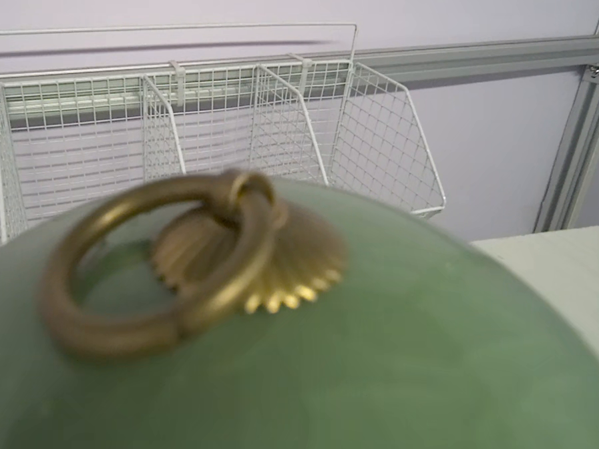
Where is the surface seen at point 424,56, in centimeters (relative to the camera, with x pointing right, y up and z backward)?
(13.1, 17.3, -50.5)

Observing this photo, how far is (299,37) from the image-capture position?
43.8cm

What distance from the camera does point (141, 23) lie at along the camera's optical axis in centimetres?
35.1

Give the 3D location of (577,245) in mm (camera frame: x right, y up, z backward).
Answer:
(135, -8, -257)

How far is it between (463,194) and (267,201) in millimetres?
647

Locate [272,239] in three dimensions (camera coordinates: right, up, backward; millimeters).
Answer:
(-3, -1, -52)

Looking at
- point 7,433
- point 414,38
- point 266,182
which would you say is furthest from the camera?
point 414,38

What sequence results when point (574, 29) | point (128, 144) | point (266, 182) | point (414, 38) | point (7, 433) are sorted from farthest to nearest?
point (574, 29) > point (414, 38) > point (128, 144) > point (266, 182) > point (7, 433)

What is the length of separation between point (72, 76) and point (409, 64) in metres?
0.351

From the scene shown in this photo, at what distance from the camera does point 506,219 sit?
2.420 feet

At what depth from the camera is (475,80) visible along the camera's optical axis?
0.583 m

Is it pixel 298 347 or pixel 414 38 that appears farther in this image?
pixel 414 38

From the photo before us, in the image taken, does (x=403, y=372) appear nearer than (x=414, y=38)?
Yes

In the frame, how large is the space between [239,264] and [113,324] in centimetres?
1.4

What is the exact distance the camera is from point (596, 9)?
2.113 ft

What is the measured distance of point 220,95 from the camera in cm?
41.3

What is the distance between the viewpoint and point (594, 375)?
58 mm

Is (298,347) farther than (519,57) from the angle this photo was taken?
No

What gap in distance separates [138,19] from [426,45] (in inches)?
13.02

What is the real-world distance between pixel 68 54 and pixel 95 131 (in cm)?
6.6

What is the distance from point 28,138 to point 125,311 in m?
0.370

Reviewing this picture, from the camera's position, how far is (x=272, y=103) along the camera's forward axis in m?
0.452

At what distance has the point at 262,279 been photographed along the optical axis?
0.049 metres
